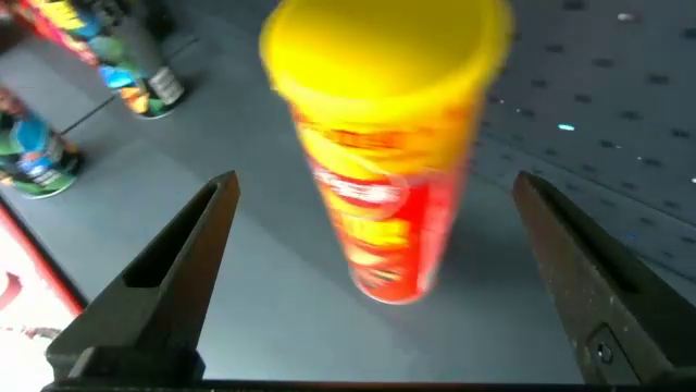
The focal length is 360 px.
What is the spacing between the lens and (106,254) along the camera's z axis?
1.042 feet

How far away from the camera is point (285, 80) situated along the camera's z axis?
10.2 centimetres

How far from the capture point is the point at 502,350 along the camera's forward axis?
0.247 meters

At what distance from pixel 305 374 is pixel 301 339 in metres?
0.023

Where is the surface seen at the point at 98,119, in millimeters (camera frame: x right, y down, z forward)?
(-295, -90, 418)

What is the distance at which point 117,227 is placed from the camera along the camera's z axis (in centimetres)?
33.3

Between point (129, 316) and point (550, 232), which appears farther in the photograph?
point (550, 232)

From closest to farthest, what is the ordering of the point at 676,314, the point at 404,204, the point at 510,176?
1. the point at 676,314
2. the point at 404,204
3. the point at 510,176

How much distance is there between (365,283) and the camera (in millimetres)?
250

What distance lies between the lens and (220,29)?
17.74 inches

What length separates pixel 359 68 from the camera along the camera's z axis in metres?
0.099

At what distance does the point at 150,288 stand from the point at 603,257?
10.5cm

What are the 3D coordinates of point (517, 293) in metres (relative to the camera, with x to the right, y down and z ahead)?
(0.124, 0.072, 0.266)

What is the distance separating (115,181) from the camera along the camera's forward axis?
36.5cm

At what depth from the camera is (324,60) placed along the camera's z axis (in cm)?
10.2

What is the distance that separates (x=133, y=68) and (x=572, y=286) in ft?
1.334

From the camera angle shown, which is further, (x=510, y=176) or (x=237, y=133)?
(x=237, y=133)

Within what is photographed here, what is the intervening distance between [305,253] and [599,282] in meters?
0.239

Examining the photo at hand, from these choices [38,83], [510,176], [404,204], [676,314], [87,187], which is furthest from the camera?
[38,83]

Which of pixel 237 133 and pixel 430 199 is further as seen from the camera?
pixel 237 133

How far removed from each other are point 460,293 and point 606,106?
0.156 meters

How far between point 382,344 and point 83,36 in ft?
1.186

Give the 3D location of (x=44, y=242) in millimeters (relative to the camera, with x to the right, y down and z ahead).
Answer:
(-284, 43, 331)
